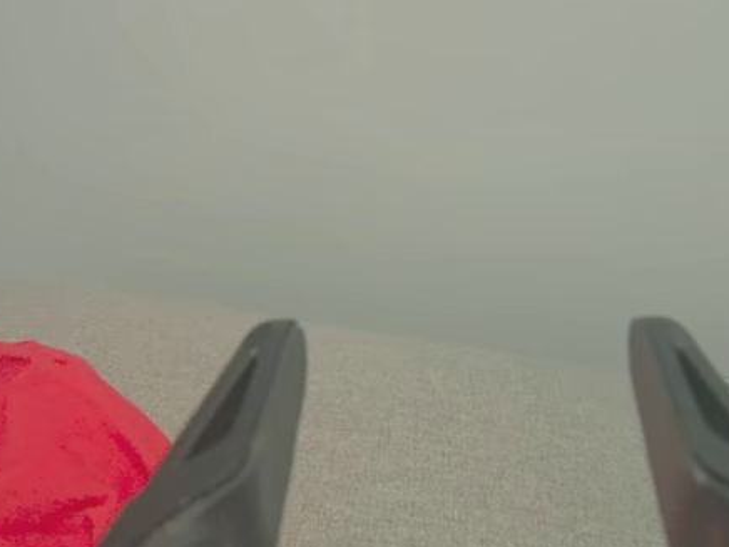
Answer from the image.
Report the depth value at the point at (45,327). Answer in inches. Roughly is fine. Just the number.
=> 18
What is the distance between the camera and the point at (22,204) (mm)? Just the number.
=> 799
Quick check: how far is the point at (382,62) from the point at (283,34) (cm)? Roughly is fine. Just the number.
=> 9
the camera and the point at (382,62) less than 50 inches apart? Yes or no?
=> Yes.
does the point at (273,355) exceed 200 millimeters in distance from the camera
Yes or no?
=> No.
